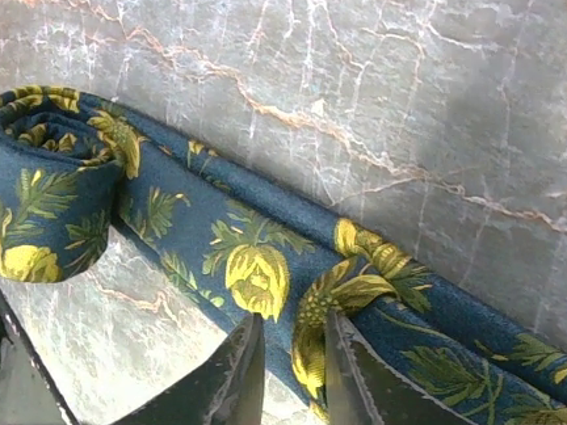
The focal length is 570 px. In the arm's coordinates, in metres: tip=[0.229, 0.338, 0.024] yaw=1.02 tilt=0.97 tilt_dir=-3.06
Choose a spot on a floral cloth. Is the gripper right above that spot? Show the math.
Floral cloth: at (259, 253)
Where the gripper would land: (296, 326)
Gap right in the picture ≈ -0.016 m
Gap up in the picture ≈ 0.017 m
Picture right, in the arm's axes = (cos(yaw), sin(yaw)) = (cos(1.02), sin(1.02)) = (0.523, 0.852)
Picture up, in the arm's axes = (-sin(yaw), cos(yaw)) = (-0.852, 0.523)
Move = gap right · picture right + gap up · picture up = -0.016 · (0.523, 0.852) + 0.017 · (-0.852, 0.523) = (-0.023, -0.005) m
New position = tip + move = (0.229, 0.338) + (-0.023, -0.005) = (0.206, 0.333) m
Distance to move = √((-0.023)² + (-0.005)²) = 0.024 m
Lined up (within 0.02 m)? 0.024 ≥ 0.02, so no
